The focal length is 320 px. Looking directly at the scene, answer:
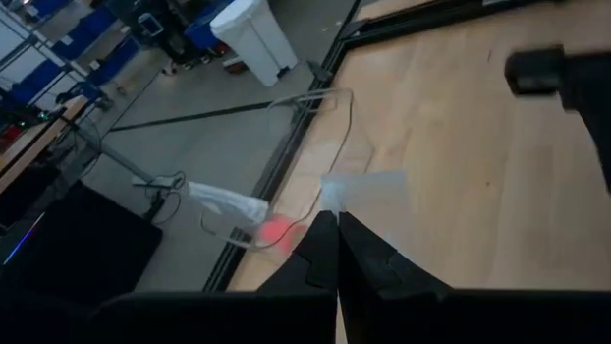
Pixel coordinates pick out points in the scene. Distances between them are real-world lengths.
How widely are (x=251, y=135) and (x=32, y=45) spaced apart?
13.408ft

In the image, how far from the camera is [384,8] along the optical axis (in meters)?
0.747

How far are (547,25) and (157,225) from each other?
2388 millimetres

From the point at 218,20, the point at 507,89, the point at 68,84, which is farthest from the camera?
the point at 68,84

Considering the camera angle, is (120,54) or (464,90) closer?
(464,90)

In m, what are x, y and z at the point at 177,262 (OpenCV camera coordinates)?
(-0.771, 0.546, 1.906)

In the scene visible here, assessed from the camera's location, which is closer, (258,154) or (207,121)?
(258,154)

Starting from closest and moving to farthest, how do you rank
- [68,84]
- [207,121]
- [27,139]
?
[27,139]
[207,121]
[68,84]

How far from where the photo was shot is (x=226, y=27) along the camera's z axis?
7.412 ft

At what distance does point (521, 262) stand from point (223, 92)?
10.104ft

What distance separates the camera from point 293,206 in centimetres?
52.1

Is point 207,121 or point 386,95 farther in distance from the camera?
point 207,121

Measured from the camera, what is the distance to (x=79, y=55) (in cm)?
467.6

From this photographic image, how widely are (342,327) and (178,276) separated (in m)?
1.711

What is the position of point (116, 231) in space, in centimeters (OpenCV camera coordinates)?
(-116.4, 36.6, 194.7)

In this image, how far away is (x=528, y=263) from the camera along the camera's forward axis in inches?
12.01

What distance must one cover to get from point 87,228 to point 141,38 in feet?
9.620

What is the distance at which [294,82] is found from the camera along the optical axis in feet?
8.165

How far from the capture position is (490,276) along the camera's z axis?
0.316 m

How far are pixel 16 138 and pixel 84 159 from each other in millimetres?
458

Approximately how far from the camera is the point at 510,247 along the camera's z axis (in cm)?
32.2

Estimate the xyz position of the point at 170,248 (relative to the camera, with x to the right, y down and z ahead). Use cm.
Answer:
(-86.6, 48.8, 203.3)

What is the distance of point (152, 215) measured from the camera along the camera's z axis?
2.366 meters
